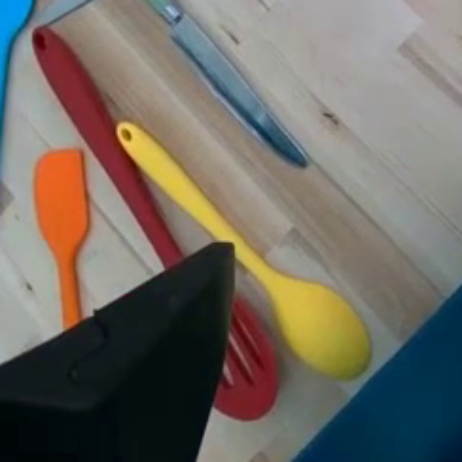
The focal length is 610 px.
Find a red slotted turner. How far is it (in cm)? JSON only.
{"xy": [247, 394], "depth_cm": 34.5}
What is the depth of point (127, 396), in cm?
6.2
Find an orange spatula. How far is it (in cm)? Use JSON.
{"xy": [61, 195], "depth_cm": 39.0}
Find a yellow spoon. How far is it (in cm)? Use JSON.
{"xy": [322, 326], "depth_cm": 34.1}
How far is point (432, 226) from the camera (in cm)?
32.8
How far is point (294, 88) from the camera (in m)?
0.349
